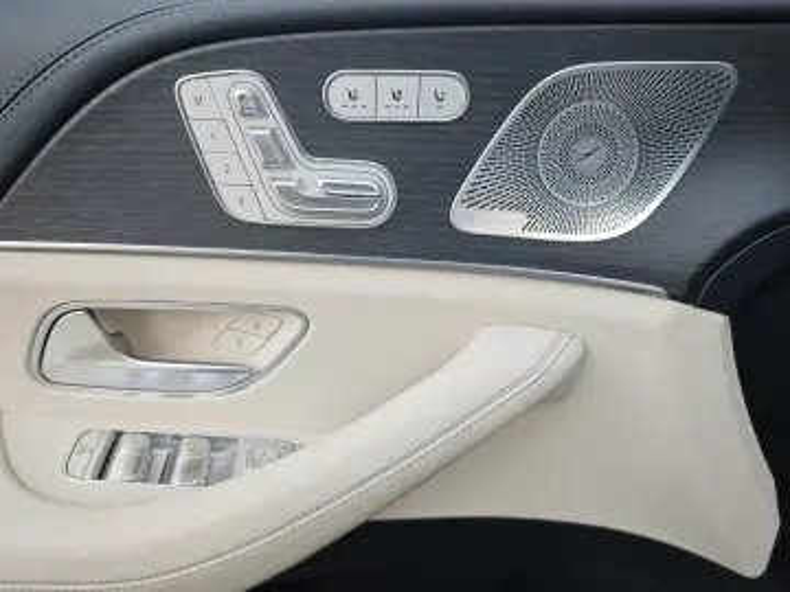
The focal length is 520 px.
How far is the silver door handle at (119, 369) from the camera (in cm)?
39.0
